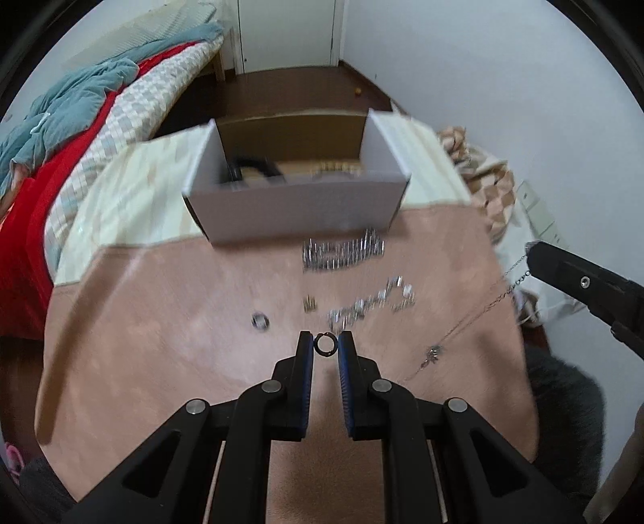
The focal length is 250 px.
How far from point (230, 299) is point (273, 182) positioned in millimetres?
102

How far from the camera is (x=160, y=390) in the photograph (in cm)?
15.6

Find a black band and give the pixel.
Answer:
(252, 167)

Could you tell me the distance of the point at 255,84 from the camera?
1.402 m

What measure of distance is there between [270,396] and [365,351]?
12.6cm

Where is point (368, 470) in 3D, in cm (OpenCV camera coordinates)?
(3.4, 14.9, 14.1)

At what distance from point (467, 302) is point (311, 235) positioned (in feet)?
0.542

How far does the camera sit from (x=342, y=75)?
1.557 m

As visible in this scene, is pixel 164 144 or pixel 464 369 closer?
pixel 464 369

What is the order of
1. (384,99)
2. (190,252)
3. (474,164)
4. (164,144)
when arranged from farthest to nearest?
(384,99) > (474,164) > (164,144) > (190,252)

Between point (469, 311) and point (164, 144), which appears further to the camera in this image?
point (164, 144)

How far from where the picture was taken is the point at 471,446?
46 millimetres

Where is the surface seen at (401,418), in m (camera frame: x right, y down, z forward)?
(0.023, 0.043, 0.062)

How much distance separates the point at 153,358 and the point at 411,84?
4.823 feet

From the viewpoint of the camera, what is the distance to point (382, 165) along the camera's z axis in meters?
0.226

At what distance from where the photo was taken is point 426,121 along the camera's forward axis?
98.4 centimetres

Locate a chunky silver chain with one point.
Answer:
(342,251)

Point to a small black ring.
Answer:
[325, 345]

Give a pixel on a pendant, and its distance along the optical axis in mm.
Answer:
[433, 355], 186 mm

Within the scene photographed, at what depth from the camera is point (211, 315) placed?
19.1cm

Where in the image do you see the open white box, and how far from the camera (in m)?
(298,210), 0.198 m

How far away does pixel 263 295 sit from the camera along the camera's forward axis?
0.202 meters

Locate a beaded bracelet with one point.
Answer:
(370, 304)
